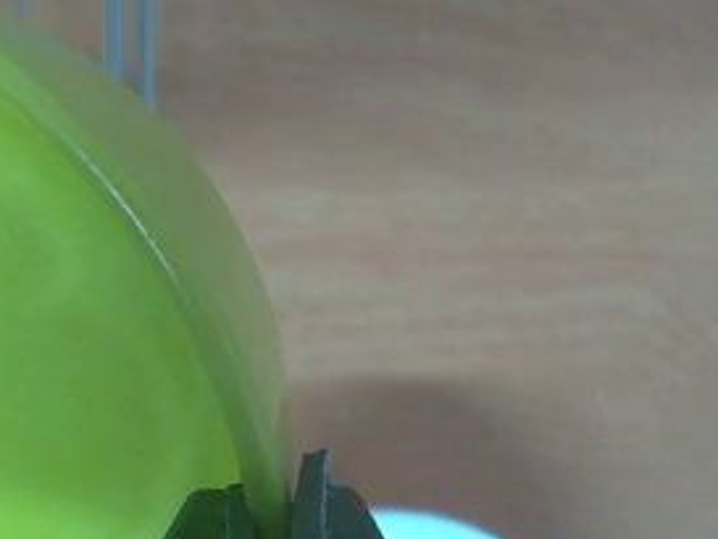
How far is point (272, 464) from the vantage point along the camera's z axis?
87 millimetres

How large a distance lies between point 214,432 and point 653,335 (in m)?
0.22

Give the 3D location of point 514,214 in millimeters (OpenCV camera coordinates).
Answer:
(47, -17, 324)

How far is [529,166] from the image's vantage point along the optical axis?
1.068 ft

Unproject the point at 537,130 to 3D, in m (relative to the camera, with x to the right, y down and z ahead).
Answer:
(0.055, -0.044, 0.326)

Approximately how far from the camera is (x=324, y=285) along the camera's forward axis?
316 mm

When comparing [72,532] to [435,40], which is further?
[435,40]

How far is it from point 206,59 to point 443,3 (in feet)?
0.25

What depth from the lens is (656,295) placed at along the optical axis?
328 mm

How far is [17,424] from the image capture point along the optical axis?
142 mm

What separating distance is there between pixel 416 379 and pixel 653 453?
2.95 inches

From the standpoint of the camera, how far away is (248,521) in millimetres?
85

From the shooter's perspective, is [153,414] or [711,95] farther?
[711,95]

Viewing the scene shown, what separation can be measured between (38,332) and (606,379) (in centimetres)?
22.3

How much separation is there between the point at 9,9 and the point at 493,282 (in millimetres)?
172

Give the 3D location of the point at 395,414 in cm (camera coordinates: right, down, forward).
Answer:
(1.0, 4.3, 31.8)

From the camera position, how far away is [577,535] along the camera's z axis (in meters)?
0.32

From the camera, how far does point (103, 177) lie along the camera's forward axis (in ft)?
0.26

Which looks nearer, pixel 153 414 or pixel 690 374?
pixel 153 414

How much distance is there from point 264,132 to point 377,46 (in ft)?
0.15

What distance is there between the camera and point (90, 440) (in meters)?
0.14
